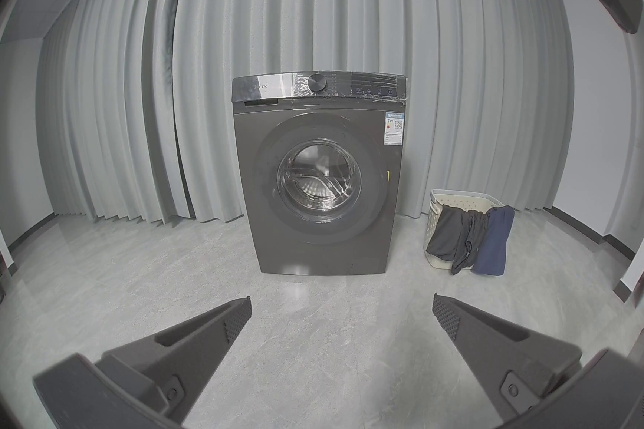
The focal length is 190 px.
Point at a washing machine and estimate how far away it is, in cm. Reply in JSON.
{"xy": [319, 137], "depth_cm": 61.9}
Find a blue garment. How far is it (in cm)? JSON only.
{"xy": [490, 261], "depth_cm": 72.9}
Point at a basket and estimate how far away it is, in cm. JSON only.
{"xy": [465, 200], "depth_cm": 96.2}
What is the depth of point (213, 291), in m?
0.736
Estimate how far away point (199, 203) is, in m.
1.231
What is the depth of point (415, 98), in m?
1.108
